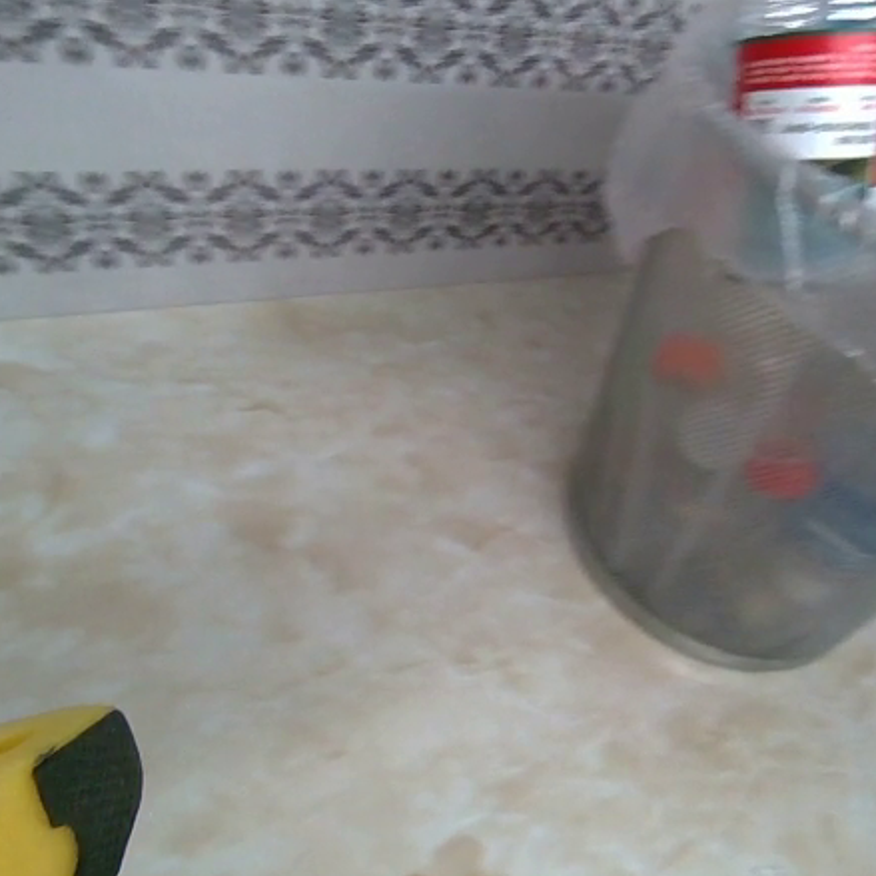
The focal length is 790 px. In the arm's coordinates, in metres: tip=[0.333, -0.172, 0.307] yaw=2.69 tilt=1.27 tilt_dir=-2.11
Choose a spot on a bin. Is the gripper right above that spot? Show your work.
Bin: at (753, 519)
Where the gripper would land: below the image
Offset right in the image ≈ 0.160 m
Offset up in the image ≈ 0.215 m
Image right, in the arm's axes = (cos(yaw), sin(yaw)) = (cos(2.69), sin(2.69)) = (-0.900, 0.436)
Image up, in the arm's axes = (-sin(yaw), cos(yaw)) = (-0.436, -0.900)
Move = offset right * image right + offset up * image up = 0.160 * (-0.900, 0.436) + 0.215 * (-0.436, -0.900) = (-0.238, -0.124) m
New position = tip + move = (0.333, -0.172) + (-0.238, -0.124) = (0.095, -0.296) m
Distance to move = sqrt((-0.238)^2 + (-0.124)^2) = 0.268 m
Lined up (within 0.02 m)? 0.268 >= 0.02, so no
